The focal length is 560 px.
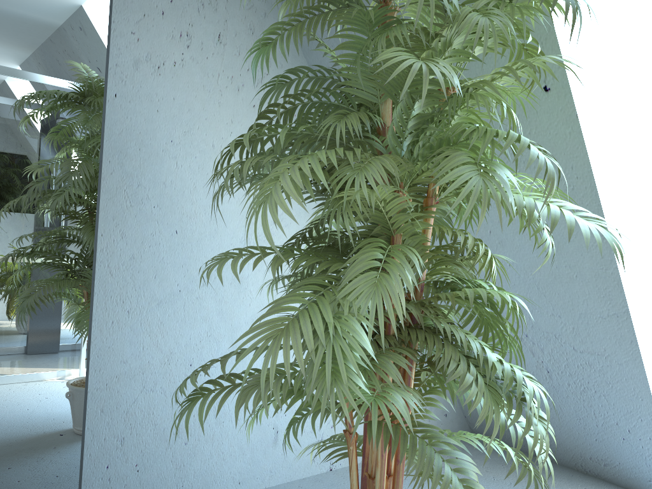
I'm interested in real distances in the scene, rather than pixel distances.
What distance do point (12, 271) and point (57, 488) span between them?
0.75 m

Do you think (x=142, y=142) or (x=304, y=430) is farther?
(x=304, y=430)

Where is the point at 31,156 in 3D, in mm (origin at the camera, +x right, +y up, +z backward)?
(-955, 284, -1831)

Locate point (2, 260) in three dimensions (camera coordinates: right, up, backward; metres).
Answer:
(-1.02, -0.05, -1.79)

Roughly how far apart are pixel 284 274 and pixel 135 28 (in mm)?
1124

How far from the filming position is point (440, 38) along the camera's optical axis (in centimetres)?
126

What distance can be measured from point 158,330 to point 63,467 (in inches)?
21.6

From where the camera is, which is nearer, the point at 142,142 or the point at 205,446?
the point at 142,142

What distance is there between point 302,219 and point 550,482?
1.73 m

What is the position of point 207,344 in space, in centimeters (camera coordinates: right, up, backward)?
(-47, -40, -224)

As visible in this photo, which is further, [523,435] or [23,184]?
[23,184]

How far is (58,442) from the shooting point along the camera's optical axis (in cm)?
191

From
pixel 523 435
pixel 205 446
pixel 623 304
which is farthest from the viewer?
pixel 205 446

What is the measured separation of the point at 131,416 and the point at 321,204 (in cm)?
115

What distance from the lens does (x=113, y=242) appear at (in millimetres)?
1990

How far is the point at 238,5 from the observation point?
7.45 ft

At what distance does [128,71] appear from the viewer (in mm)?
2004

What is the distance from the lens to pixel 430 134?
1.23m

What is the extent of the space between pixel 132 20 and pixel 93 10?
13 cm

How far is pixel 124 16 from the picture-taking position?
6.51ft

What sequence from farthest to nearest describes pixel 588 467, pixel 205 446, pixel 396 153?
pixel 588 467, pixel 205 446, pixel 396 153

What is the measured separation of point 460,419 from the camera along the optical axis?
130 inches

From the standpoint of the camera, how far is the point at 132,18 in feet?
6.58
